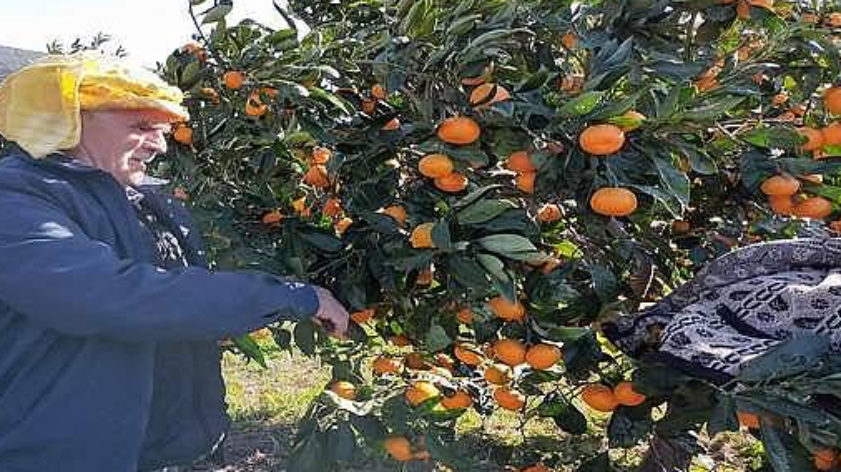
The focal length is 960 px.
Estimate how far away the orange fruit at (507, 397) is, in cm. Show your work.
Edges: (493, 392), (524, 405)
Actual span ≈ 7.6 cm
Span in pixels = √((524 - 493)² + (405 - 392)²) = 34 px
Depth = focal length × actual span / span in pixels = 960 × 7.6 / 34 = 214.6 cm
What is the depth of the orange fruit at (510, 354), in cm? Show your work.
Edges: (491, 350), (526, 350)
Actual span ≈ 7.1 cm
Span in pixels = 526 - 491 = 35 px
Depth = focal length × actual span / span in pixels = 960 × 7.1 / 35 = 194.7 cm
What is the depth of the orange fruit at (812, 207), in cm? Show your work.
Edges: (793, 206), (832, 209)
Actual span ≈ 7.8 cm
Span in pixels = √((832 - 793)² + (209 - 206)²) = 39 px
Depth = focal length × actual span / span in pixels = 960 × 7.8 / 39 = 192.0 cm
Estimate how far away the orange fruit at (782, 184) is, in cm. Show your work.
Edges: (760, 186), (800, 184)
Actual span ≈ 7.8 cm
Span in pixels = √((800 - 760)² + (186 - 184)²) = 40 px
Depth = focal length × actual span / span in pixels = 960 × 7.8 / 40 = 187.2 cm
